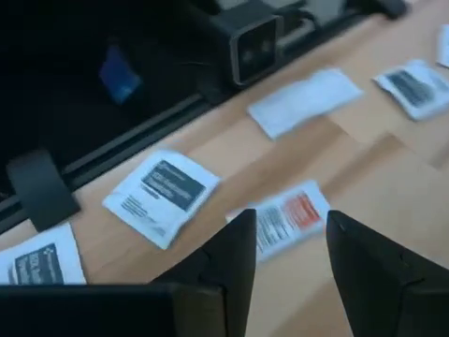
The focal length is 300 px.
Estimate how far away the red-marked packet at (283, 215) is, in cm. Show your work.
Real size ≈ 3.2 cm
Opposite edges: (274, 196), (297, 242)
Size in pixels = √((297 − 274)² + (242 − 196)²) = 51 px
Distance = focal length × real size ÷ size in pixels = 300 × 3.2 ÷ 51 = 18.8 cm
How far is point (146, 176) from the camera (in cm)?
19.7
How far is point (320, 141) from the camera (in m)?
0.217
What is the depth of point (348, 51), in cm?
26.6
